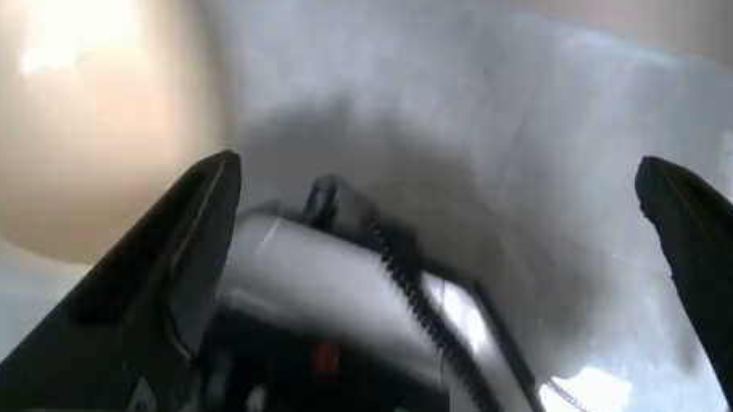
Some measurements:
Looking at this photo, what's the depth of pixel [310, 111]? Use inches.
30.1 in, roughly.

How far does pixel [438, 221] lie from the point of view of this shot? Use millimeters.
726 mm or so.

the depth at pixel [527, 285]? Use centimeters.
I'd say 69.9 cm.

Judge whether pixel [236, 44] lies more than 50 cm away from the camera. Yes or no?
yes

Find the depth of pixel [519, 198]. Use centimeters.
Looks like 69.1 cm.

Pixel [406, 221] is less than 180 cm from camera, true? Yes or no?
yes

